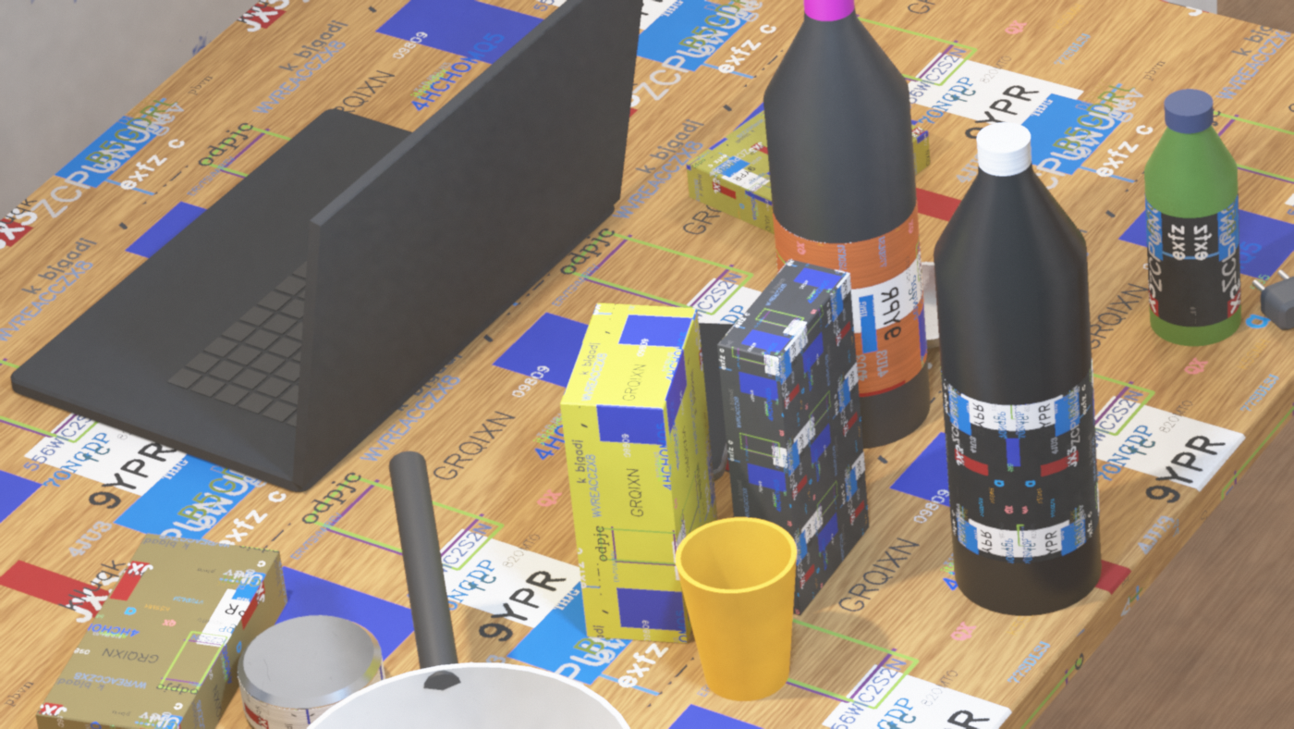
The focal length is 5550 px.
the can near (306, 670) camera depth (m) = 3.2
camera range to the bottle near (1192, 227) (m) = 3.4
farther of the box near (798, 419) and the spot at (1208, 687) = spot at (1208, 687)
the spot at (238, 327) distance to camera (m) = 3.6
